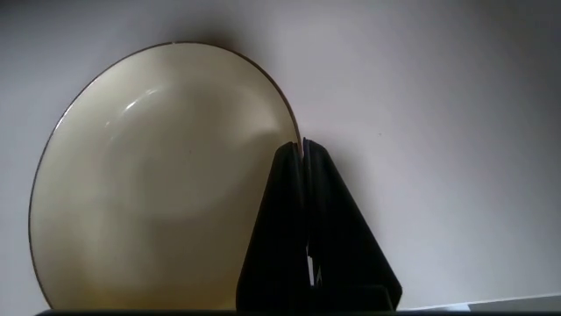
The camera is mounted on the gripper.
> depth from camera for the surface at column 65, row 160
Estimated at 15.1 centimeters.
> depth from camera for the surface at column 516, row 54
Estimated at 14.0 centimeters.
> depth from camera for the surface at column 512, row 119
Estimated at 13.8 centimeters.
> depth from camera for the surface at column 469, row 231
Estimated at 13.8 centimeters.
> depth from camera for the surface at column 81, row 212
Estimated at 15.4 centimeters.
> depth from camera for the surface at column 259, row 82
Estimated at 14.3 centimeters.
